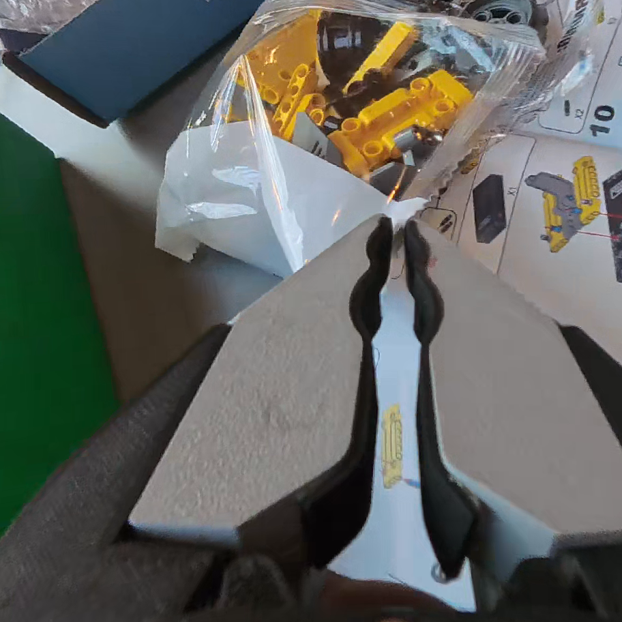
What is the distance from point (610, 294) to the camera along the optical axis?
174 mm

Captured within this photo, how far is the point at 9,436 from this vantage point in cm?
19.8

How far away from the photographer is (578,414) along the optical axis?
0.074m

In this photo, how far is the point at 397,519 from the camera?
19.9cm

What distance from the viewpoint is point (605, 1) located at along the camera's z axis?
20.6 cm

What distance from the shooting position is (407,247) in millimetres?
121

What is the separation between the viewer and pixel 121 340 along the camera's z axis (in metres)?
0.276

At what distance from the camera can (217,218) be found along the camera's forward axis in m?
0.227

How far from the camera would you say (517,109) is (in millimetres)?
206
